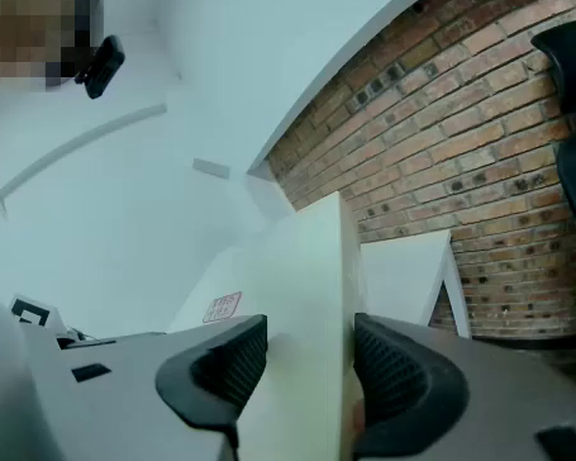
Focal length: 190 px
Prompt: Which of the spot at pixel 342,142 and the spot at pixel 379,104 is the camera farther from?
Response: It's the spot at pixel 342,142.

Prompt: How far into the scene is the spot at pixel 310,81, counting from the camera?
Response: I'd estimate 52.7 centimetres.

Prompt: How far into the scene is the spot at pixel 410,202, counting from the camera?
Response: 65.5 centimetres from the camera.

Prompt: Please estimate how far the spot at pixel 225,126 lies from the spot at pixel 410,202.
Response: roughly 107.9 centimetres

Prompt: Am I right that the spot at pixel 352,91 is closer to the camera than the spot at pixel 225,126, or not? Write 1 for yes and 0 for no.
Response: 1

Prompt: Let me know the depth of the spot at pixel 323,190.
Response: The depth is 99.3 centimetres.

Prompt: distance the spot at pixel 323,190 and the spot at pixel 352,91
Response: Just about 51.0 centimetres.

